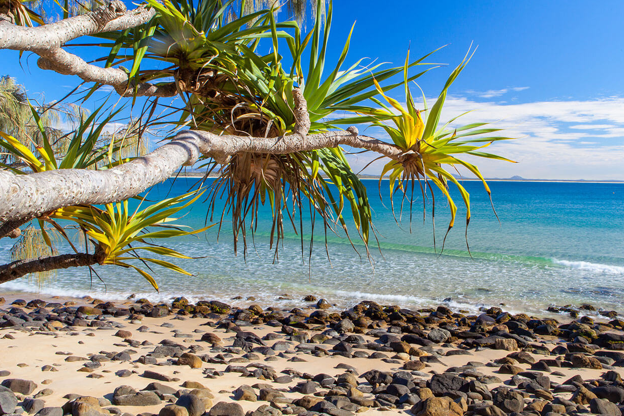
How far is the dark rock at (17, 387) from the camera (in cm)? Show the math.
Opposite edges: (1, 382), (37, 387)
Physical size ≈ 27.2 cm
Size in the image = √((37 - 1)² + (387 - 382)²) = 36 px
Focal length ≈ 460 px
Depth = focal length · physical size / size in the image = 460 · 27.2 / 36 = 347.6 cm
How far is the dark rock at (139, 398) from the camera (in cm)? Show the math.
Opposite edges: (112, 399), (160, 399)
Physical size ≈ 35.1 cm
Size in the image = 160 - 112 = 48 px
Depth = focal length · physical size / size in the image = 460 · 35.1 / 48 = 336.4 cm
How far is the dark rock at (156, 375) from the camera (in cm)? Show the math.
Opposite edges: (141, 374), (172, 380)
Physical size ≈ 27.0 cm
Size in the image = √((172 - 141)² + (380 - 374)²) = 32 px
Depth = focal length · physical size / size in the image = 460 · 27.0 / 32 = 388.1 cm
